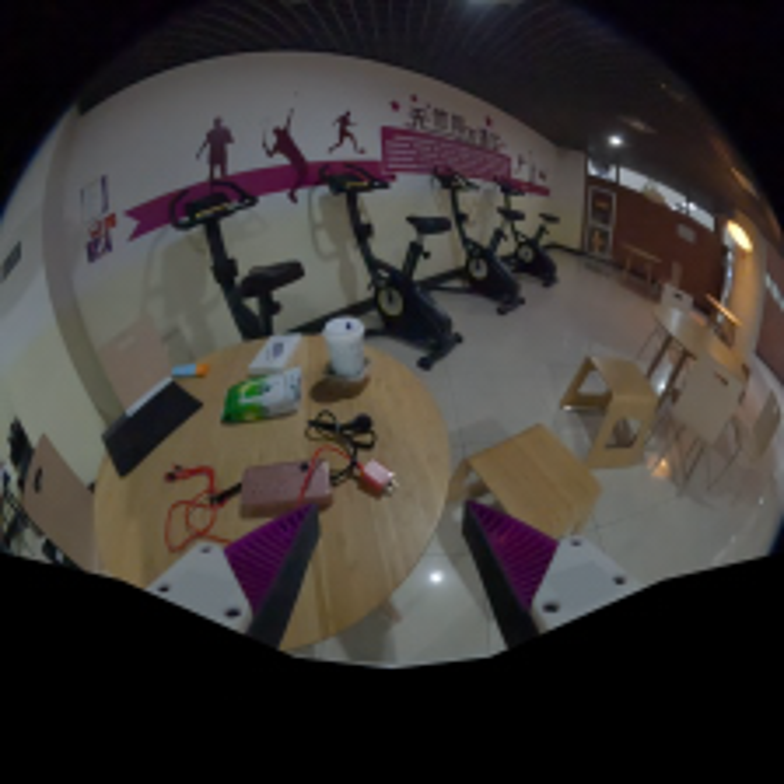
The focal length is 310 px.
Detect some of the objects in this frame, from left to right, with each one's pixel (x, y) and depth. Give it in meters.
black exercise bike: [225, 201], 1.288 m
green wipes package: [267, 397], 0.642 m
white box: [274, 355], 0.805 m
white paper cup: [344, 337], 0.623 m
black cable: [355, 435], 0.594 m
black exercise bike: [404, 306], 2.195 m
black exercise bike: [484, 274], 2.954 m
wooden stool: [530, 474], 0.883 m
black exercise bike: [530, 257], 3.664 m
wooden stool: [631, 397], 1.124 m

